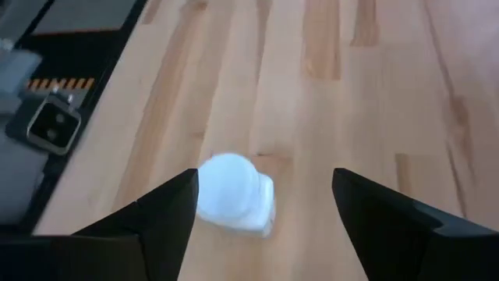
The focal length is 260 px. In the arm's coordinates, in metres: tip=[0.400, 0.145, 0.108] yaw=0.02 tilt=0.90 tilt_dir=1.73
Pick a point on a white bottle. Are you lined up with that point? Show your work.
White bottle: pixel (236, 206)
Going straight down, the gripper lands at: (285, 233)
Gap right in the image ≈ -0.023 m
Gap up in the image ≈ 0.000 m
Image right, in the arm's axes = (cos(yaw), sin(yaw)) = (cos(0.02), sin(0.02)) = (1.000, 0.020)
Image up, in the arm's axes = (-sin(yaw), cos(yaw)) = (-0.020, 1.000)
Move = gap right × image right + gap up × image up = -0.023 × (1.000, 0.020) + 0.000 × (-0.020, 1.000) = (-0.023, 0.000) m
New position = tip + move = (0.400, 0.145) + (-0.023, 0.000) = (0.377, 0.145) m
Distance to move = √((-0.023)² + 0.000²) = 0.023 m
Lined up (within 0.02 m)? 0.023 ≥ 0.02, so no
